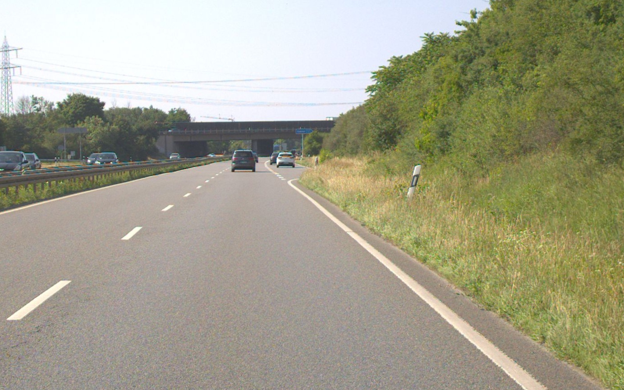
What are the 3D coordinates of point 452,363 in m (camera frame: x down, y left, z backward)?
(1.16, -0.98, -10.81)

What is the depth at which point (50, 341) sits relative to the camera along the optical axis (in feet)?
39.3

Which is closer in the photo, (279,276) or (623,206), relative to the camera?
(279,276)

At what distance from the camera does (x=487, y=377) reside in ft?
33.9

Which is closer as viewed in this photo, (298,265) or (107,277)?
(107,277)

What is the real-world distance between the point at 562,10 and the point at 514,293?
97.7 feet

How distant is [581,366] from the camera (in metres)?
10.6

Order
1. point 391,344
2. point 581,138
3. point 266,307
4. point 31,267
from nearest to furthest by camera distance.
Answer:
point 391,344 < point 266,307 < point 31,267 < point 581,138

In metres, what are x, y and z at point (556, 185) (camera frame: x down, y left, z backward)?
(-0.20, -5.00, -31.75)

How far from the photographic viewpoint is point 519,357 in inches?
441

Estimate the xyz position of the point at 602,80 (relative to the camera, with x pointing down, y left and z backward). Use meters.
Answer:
(-2.10, -5.36, -28.73)

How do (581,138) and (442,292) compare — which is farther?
(581,138)

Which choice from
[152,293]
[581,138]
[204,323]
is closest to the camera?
[204,323]

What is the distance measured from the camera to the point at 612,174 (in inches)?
1093

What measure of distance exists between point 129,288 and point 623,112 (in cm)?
1479

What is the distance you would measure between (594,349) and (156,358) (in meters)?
3.11

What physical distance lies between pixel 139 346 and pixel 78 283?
5.31 metres

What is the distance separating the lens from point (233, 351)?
11.4 metres

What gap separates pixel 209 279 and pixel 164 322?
14.8ft

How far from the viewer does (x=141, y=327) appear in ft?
42.1

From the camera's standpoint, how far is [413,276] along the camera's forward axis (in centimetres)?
1803

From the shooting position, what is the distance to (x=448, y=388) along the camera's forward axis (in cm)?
977

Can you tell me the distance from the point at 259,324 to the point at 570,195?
16.9 metres
